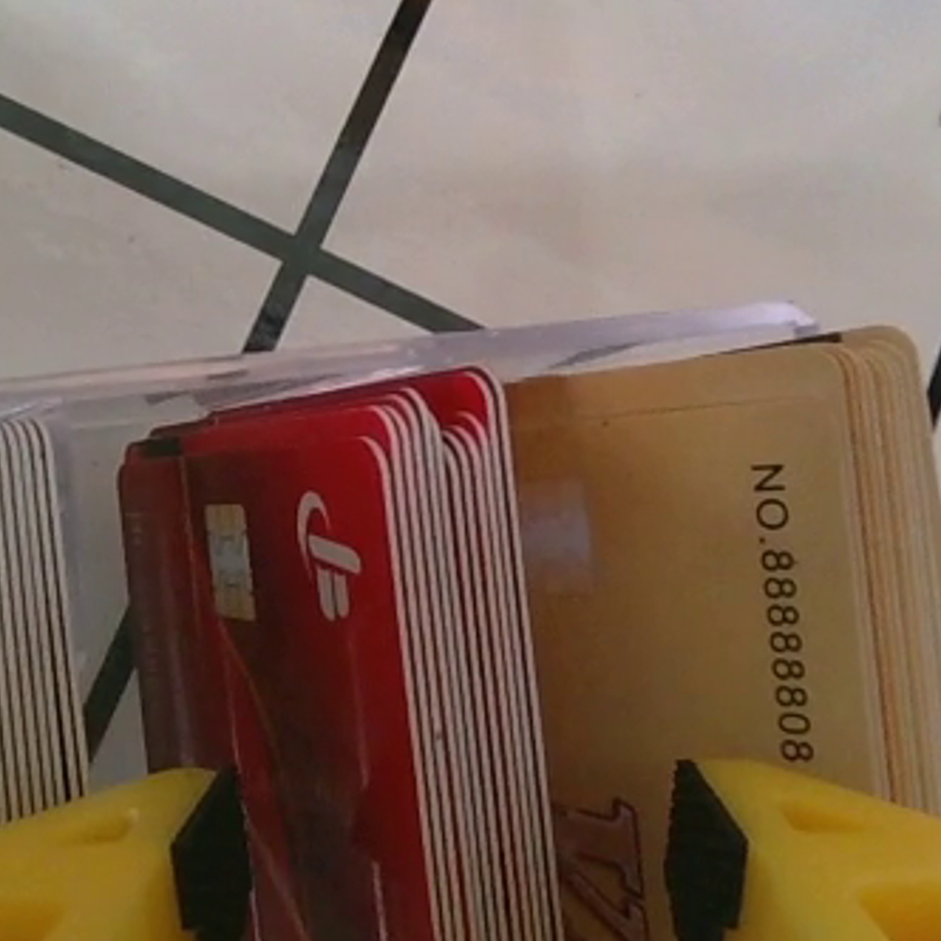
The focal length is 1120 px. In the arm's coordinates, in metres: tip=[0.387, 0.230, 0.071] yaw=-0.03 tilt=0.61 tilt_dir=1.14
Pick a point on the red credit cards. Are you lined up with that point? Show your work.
Red credit cards: pixel (347, 656)
Spot straight below the gripper: (454, 824)
Error right in the image ≈ -0.010 m
Error up in the image ≈ 0.016 m
Image right, in the arm's axes = (cos(yaw), sin(yaw)) = (cos(-0.03), sin(-0.03)) = (1.000, -0.030)
Image up, in the arm's axes = (-sin(yaw), cos(yaw)) = (0.030, 1.000)
Move = error right × image right + error up × image up = -0.010 × (1.000, -0.030) + 0.016 × (0.030, 1.000) = (-0.010, 0.016) m
New position = tip + move = (0.387, 0.230) + (-0.010, 0.016) = (0.377, 0.246) m
Length of the move = √((-0.010)² + 0.016²) = 0.019 m
Lined up (within 0.02 m)? 0.019 < 0.02, so yes
